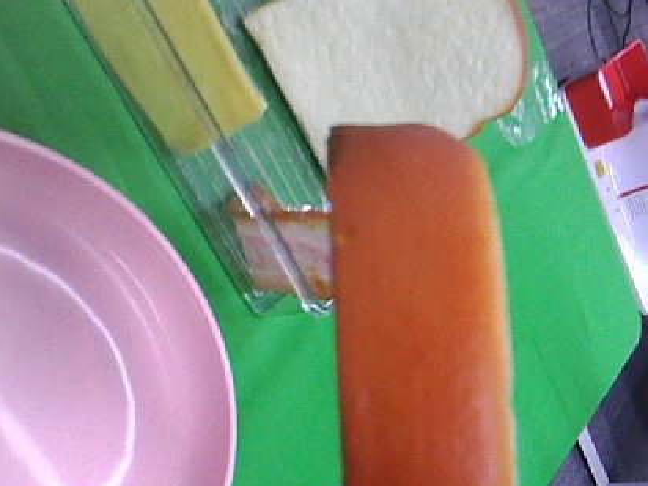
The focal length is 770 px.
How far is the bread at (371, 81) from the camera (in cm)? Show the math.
Real size ~ 13.3 cm
Endpoints: (277, 81), (524, 81)
Apparent size = 524 - 277 = 247 px
Depth = focal length * real size / apparent size = 770 * 13.3 / 247 = 41.5 cm
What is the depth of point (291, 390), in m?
0.40
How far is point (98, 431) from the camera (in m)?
0.31
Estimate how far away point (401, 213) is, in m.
0.08
